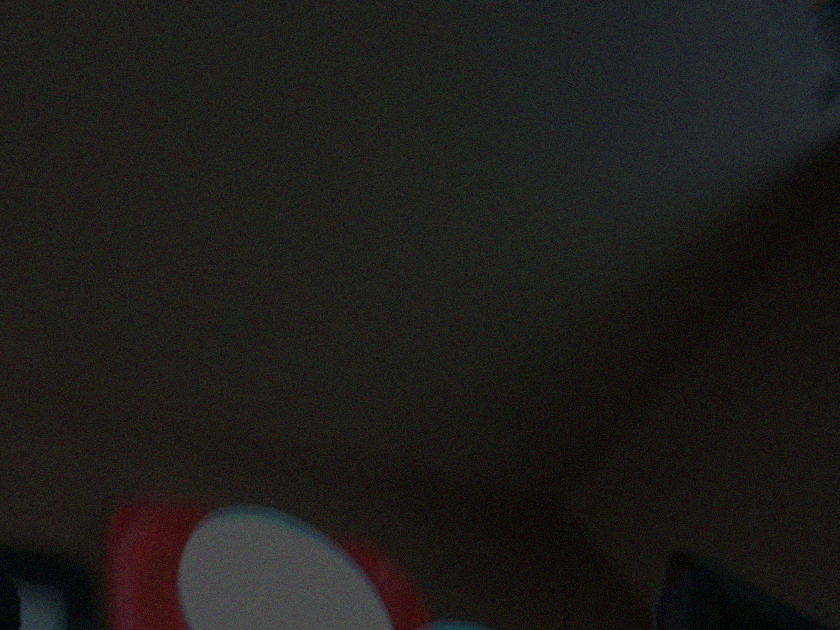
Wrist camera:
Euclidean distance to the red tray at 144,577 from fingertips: 40.2 cm
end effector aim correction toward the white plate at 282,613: left 4.4 cm / down 32.5 cm
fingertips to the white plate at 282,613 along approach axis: 28.9 cm
